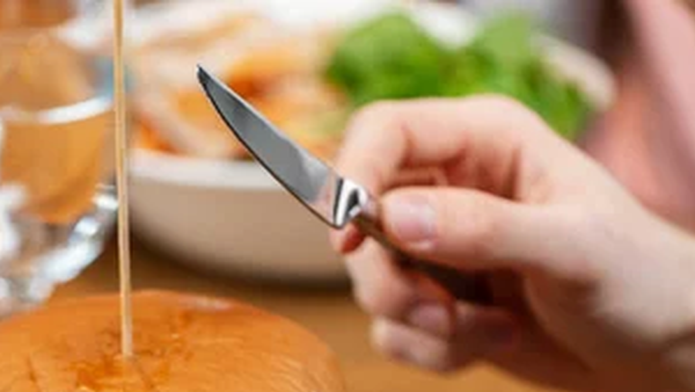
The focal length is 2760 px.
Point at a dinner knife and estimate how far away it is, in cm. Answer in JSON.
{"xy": [325, 186], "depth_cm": 81.3}
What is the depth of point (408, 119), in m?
0.86
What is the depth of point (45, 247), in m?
0.97
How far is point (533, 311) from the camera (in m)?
0.92
